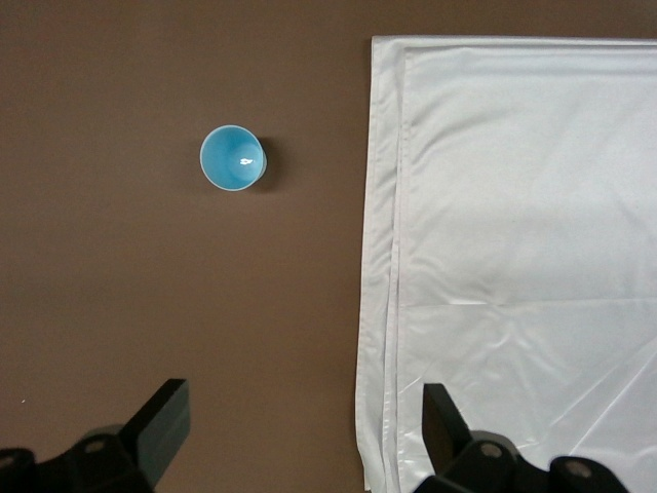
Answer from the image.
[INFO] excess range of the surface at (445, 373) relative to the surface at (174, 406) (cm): 46
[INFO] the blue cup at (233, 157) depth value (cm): 55
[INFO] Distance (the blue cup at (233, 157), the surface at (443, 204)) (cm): 30
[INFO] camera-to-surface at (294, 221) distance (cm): 57
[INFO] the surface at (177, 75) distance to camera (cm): 54
